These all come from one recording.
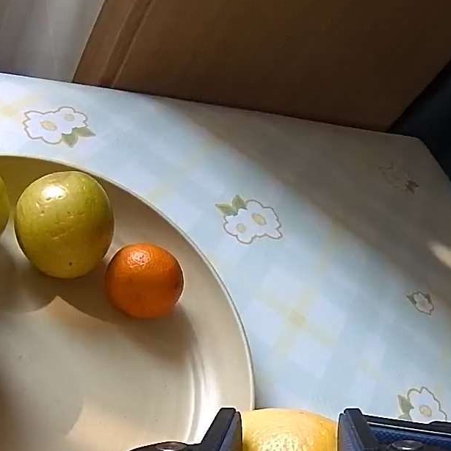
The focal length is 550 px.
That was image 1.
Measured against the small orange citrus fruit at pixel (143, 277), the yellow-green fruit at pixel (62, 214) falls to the left in the image.
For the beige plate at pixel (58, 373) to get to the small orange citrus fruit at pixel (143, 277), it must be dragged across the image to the right.
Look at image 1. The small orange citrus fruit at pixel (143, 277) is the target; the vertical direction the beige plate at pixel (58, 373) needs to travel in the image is up.
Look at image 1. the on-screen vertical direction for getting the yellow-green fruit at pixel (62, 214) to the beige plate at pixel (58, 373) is down
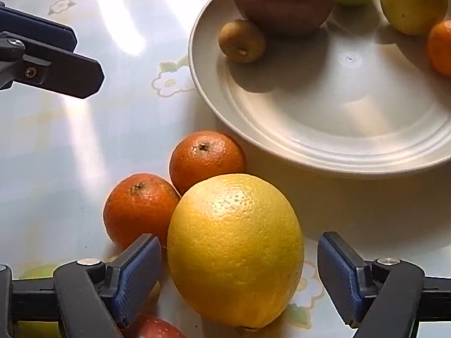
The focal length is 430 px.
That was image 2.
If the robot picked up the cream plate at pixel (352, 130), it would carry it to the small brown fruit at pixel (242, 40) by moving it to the left in the frame.
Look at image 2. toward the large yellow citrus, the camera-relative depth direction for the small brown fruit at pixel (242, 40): closer
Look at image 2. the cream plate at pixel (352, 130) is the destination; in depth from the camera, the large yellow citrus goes farther
